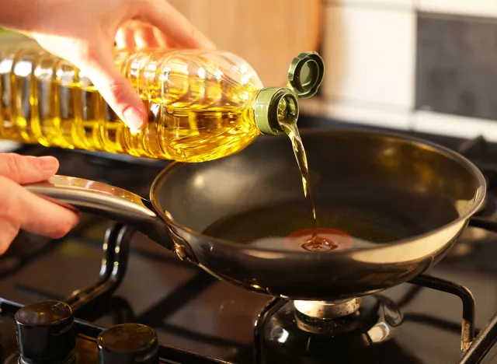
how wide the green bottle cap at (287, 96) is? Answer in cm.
Approximately 2.8 cm.
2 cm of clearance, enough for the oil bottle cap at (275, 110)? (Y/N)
N.
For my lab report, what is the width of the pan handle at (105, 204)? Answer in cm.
Approximately 2.2 cm.
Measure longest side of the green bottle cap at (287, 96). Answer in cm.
Approximately 6.9 cm.
